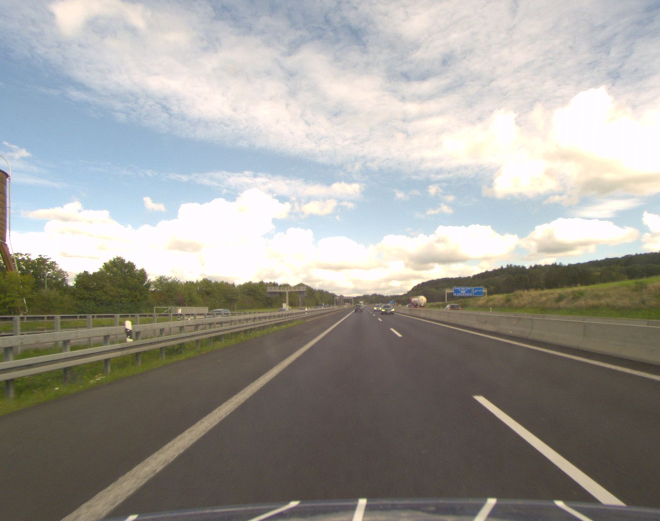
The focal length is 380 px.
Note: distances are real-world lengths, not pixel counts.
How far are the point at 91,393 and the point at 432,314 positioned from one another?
3046 cm

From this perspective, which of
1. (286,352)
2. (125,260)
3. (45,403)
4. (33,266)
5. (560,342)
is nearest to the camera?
(45,403)

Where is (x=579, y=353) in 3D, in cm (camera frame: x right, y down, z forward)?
(728, 268, 1023)

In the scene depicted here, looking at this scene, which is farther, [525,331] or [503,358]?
[525,331]

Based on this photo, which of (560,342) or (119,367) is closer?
(119,367)

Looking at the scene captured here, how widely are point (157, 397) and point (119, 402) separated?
0.64 meters

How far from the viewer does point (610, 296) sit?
129 ft

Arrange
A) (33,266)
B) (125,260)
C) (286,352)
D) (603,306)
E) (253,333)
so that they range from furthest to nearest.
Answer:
1. (125,260)
2. (33,266)
3. (603,306)
4. (253,333)
5. (286,352)

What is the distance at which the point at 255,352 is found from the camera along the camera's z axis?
1392 centimetres

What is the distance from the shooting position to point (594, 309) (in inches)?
1543

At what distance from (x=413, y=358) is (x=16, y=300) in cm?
3144

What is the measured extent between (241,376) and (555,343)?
32.8 feet

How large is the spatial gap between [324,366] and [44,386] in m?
6.53

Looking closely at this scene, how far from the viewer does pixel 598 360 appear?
9.06 m

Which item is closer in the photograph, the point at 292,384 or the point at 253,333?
the point at 292,384

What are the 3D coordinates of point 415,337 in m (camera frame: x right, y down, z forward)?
(4.14, 3.67, 17.54)

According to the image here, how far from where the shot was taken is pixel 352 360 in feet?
35.9

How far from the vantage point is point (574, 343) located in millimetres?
10790

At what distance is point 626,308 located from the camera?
34.7 m

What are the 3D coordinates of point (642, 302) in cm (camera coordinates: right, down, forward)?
(2934, 386, 3299)

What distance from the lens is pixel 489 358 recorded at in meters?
10.2

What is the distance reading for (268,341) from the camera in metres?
18.3

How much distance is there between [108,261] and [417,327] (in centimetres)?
7308
